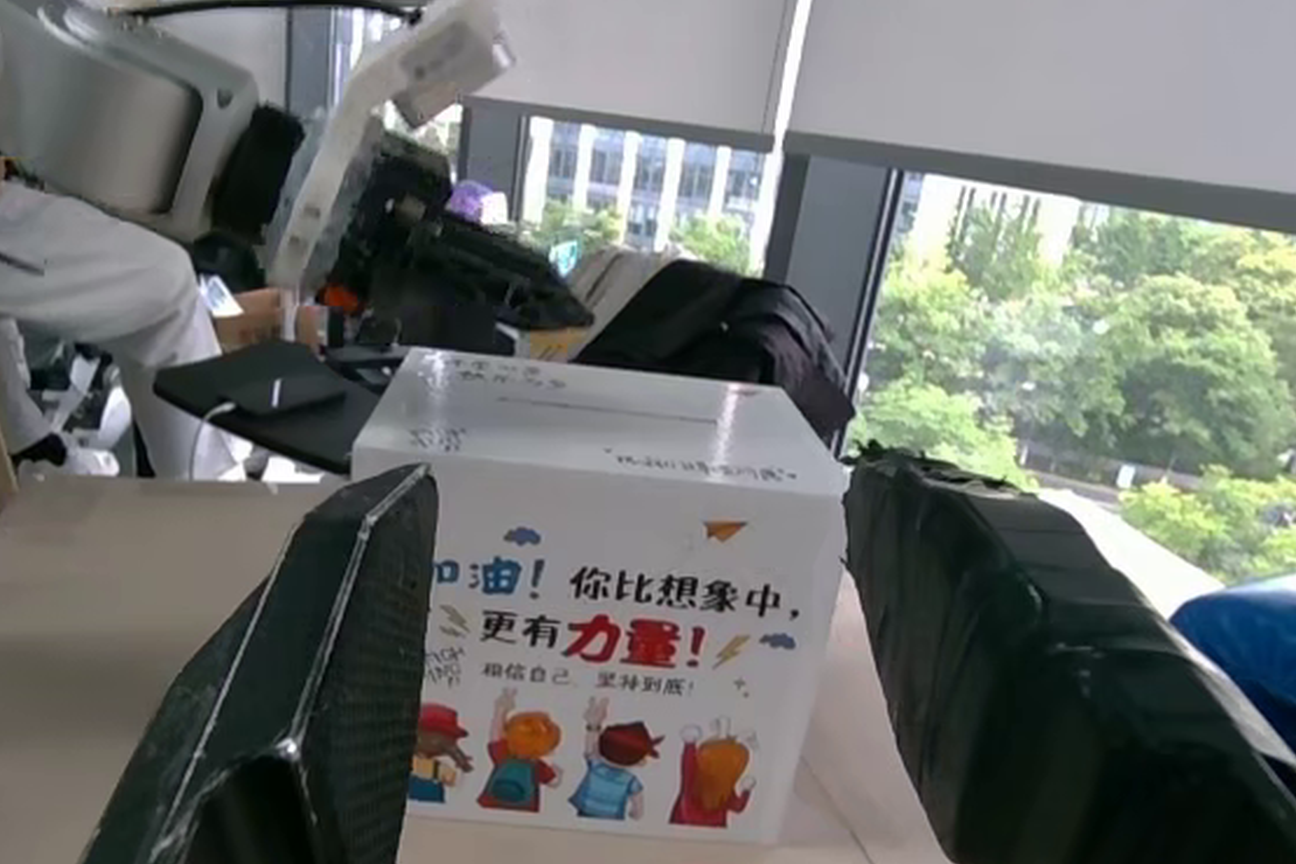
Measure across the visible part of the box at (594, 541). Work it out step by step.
Actual span ≈ 17.9 cm
Opposite edges: (565, 829), (612, 372)
Apparent span = √((612 - 565)² + (829 - 372)²) = 459 px
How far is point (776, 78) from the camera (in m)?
0.95
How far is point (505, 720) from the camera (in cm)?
31.9
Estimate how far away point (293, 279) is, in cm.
31.2
